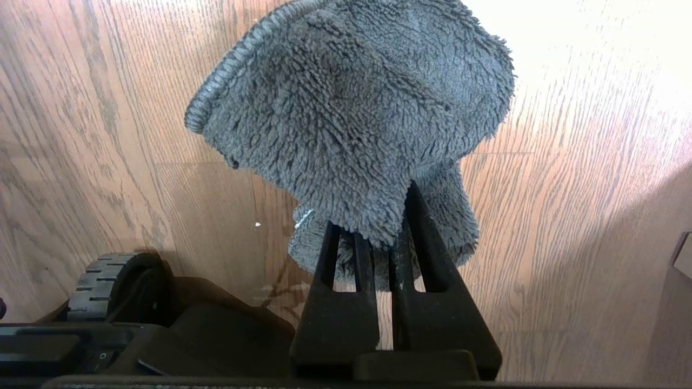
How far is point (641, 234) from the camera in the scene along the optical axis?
18.57 inches

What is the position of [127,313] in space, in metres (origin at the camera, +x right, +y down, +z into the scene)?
(-0.291, 0.150, 0.458)

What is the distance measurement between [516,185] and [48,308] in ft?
2.604

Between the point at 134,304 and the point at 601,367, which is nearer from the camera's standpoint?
the point at 134,304

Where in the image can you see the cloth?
[351, 119]

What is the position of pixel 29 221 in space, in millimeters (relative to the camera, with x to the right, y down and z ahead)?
(-487, 32, 529)

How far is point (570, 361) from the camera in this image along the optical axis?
0.587 metres

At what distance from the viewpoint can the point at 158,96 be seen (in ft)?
1.468

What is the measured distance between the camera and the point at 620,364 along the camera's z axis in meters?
0.581

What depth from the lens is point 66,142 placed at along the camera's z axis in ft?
1.551

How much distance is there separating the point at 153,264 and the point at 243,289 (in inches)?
5.75

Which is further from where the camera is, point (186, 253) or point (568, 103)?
point (186, 253)

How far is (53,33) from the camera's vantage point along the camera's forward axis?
0.410 meters

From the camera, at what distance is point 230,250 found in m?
0.557

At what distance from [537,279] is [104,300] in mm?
603

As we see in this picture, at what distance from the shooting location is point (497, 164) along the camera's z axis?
1.527ft

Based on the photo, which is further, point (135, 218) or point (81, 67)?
point (135, 218)

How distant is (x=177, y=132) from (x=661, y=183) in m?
0.636
